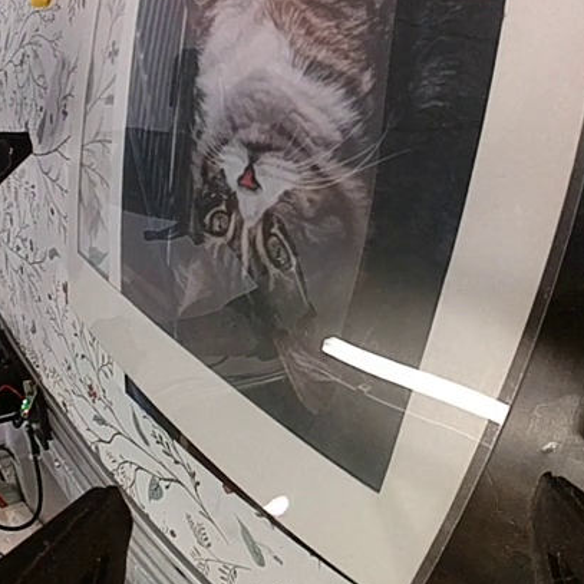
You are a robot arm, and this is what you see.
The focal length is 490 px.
the cat near x=292, y=3 L-R distance from jaws (cm; count right as positive): -1.1
the cat near x=292, y=3 along-axis offset from the gripper tips (cm): 11.2
the cat near x=292, y=3 offset above or below gripper aim (wrist camera) (cm; count down as positive): -10.5
